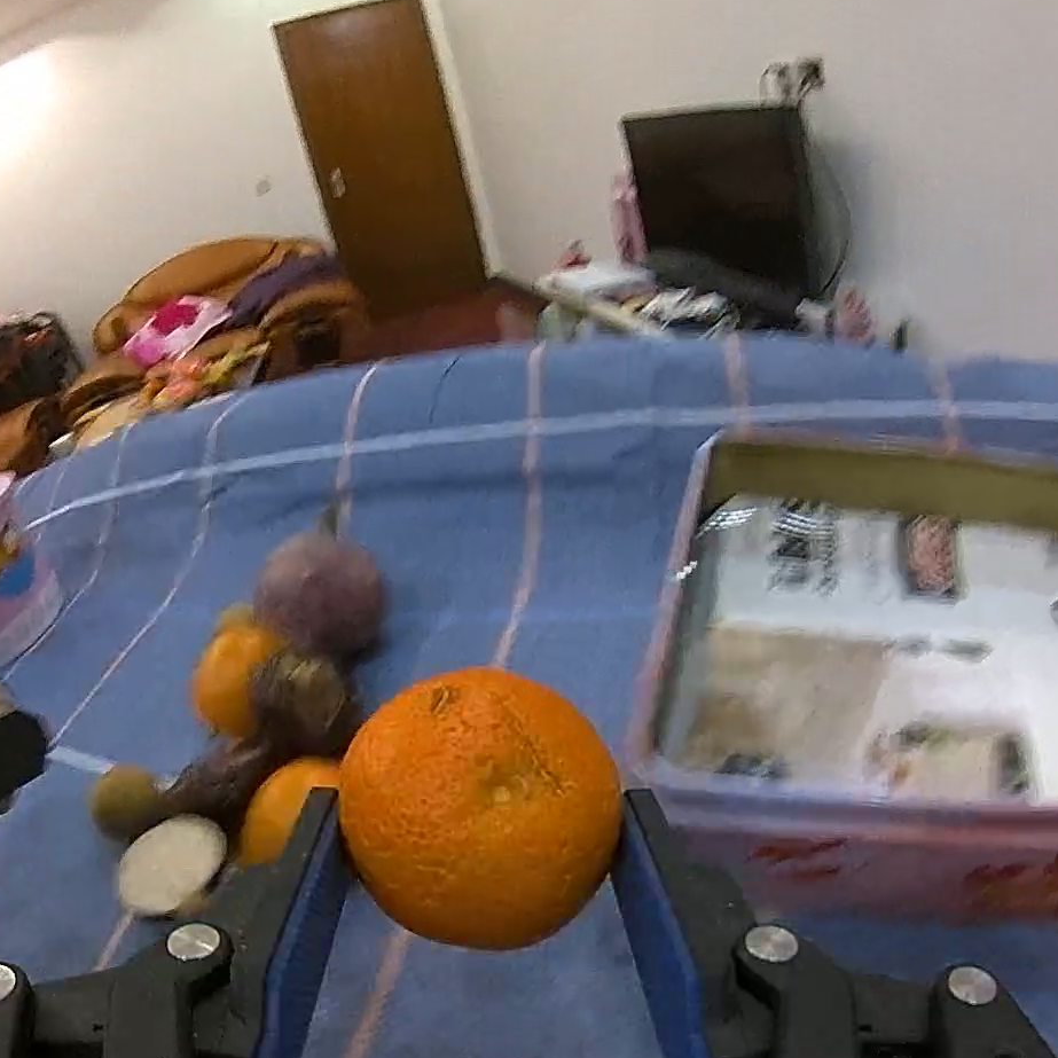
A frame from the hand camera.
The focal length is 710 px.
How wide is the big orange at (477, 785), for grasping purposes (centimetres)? Around 4.3 cm
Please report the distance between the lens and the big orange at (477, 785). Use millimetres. Around 99 mm
